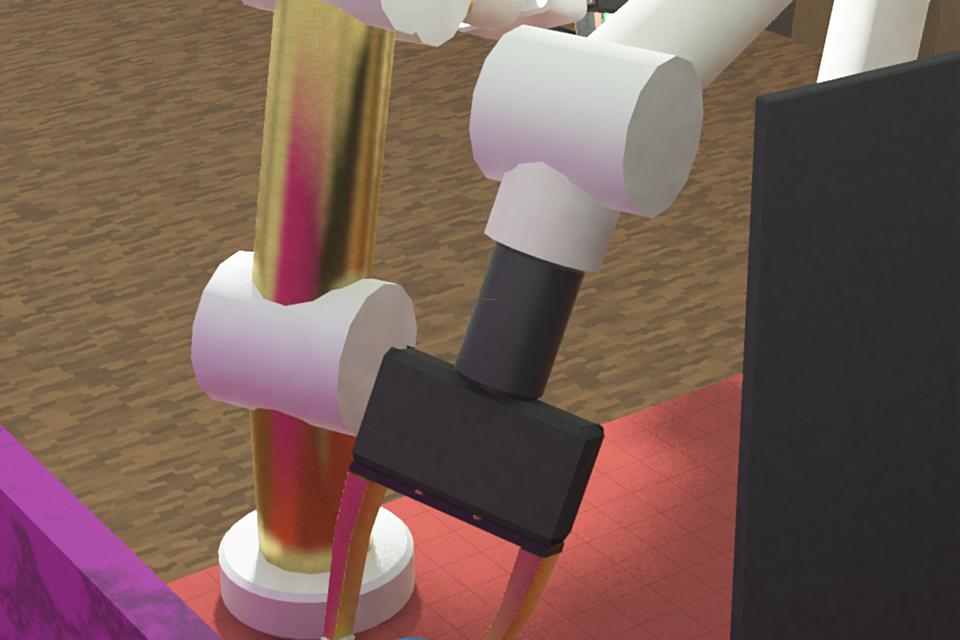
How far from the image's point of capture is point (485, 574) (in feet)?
4.671

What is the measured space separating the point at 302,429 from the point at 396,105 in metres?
2.904

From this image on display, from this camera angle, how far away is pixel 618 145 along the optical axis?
3.432 feet

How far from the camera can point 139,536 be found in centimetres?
281.4

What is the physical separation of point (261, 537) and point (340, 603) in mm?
241

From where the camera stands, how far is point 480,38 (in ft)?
14.827

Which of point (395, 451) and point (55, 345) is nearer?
point (395, 451)

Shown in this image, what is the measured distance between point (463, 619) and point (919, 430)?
1.520 feet

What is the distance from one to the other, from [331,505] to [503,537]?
256 mm

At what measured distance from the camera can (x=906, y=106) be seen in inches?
35.70

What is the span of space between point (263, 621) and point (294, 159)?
29.5cm

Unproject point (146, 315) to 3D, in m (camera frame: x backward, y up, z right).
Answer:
(-3.386, 0.007, -0.517)

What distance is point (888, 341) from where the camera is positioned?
0.956 meters

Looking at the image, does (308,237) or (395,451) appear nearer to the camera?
(395,451)

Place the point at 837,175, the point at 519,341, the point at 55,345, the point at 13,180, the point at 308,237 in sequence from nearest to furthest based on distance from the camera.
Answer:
the point at 837,175 → the point at 519,341 → the point at 308,237 → the point at 55,345 → the point at 13,180

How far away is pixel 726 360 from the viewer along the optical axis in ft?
10.597

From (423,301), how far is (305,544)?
207.2 cm

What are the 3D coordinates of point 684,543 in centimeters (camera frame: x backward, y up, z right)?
(-145.4, -14.9, 13.6)

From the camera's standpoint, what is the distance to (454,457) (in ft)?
3.660

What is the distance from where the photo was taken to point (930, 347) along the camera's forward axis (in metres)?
0.971

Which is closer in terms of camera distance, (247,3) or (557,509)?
(557,509)

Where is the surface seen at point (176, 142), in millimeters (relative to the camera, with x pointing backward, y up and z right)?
(-4025, 327, -559)

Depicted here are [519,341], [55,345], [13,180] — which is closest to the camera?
[519,341]
